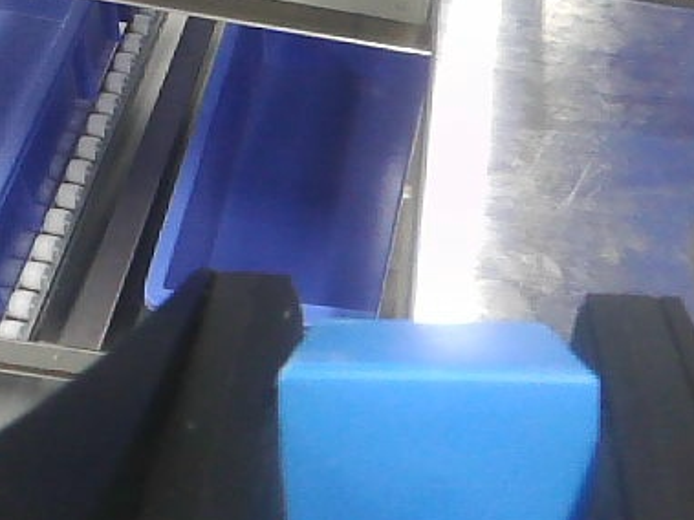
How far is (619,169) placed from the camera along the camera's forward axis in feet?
1.437

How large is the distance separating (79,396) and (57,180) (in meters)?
1.119

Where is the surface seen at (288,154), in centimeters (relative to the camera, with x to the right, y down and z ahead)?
(-7.8, -14.2, 122.0)

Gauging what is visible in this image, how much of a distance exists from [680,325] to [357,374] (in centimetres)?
4.1

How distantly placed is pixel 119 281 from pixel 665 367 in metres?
1.056

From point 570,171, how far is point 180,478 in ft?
1.236

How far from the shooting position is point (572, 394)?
0.094 meters

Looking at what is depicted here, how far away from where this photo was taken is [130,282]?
1.130m

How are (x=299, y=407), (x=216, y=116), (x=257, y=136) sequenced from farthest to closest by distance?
1. (x=257, y=136)
2. (x=216, y=116)
3. (x=299, y=407)

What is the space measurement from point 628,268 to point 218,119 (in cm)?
73.2

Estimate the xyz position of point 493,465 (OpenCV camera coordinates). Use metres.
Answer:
(0.015, 0.021, 0.095)

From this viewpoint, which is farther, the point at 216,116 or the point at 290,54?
the point at 290,54

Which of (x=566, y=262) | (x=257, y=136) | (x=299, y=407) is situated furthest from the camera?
(x=257, y=136)

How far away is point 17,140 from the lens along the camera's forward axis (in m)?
0.986

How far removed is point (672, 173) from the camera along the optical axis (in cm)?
44.0

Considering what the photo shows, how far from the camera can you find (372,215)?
115.9cm

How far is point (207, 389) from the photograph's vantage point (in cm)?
9.6

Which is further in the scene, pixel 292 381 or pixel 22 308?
pixel 22 308

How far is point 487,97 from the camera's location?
0.464 metres

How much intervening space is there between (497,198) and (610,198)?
0.056 meters

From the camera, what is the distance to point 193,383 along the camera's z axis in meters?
0.097

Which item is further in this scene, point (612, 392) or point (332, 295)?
point (332, 295)

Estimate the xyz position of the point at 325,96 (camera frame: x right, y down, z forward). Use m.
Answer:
(-0.032, -0.236, 1.292)
